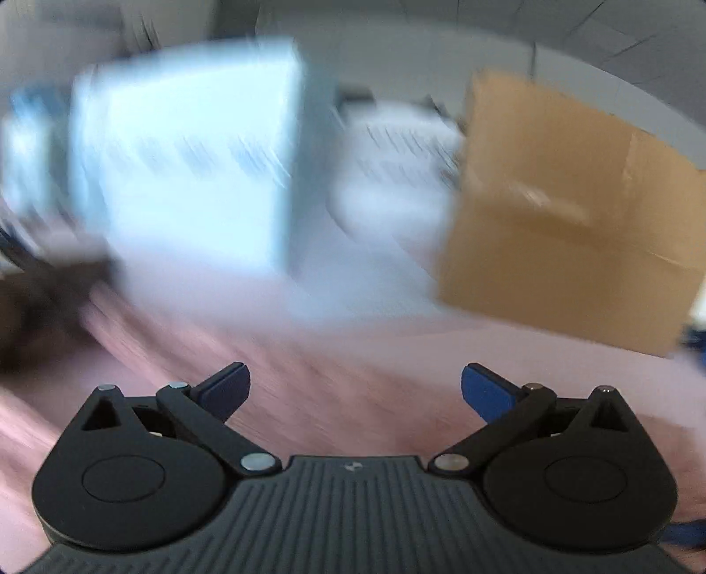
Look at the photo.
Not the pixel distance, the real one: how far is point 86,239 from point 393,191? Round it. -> Best guess: 62 cm.
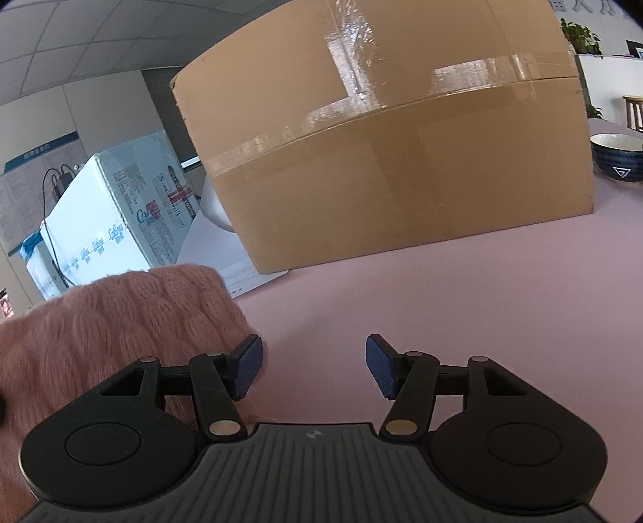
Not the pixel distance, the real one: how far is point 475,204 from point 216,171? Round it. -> Best guess: 28 cm.
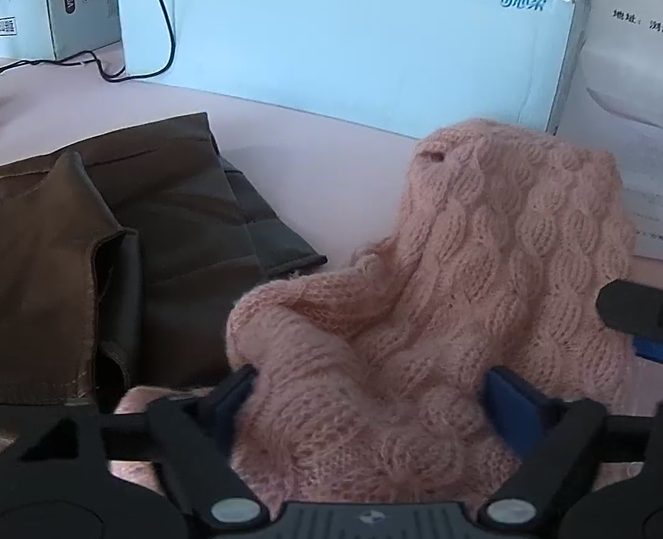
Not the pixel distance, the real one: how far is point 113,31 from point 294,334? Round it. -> Best guess: 73 cm.
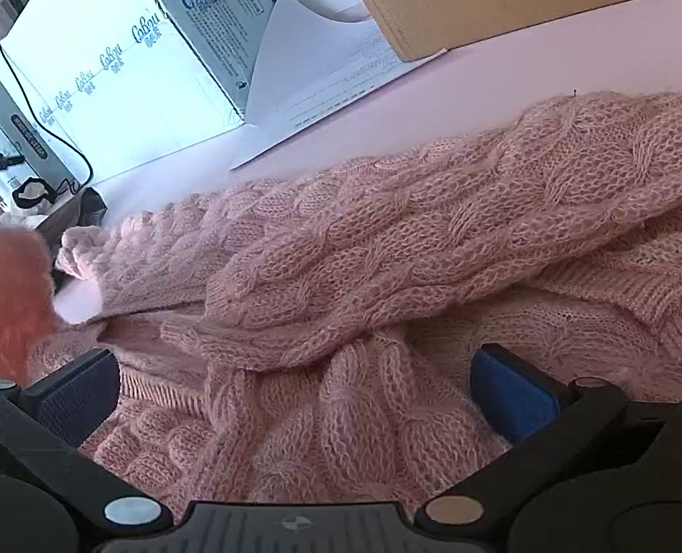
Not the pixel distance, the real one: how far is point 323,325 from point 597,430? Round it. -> Best guess: 10 cm.
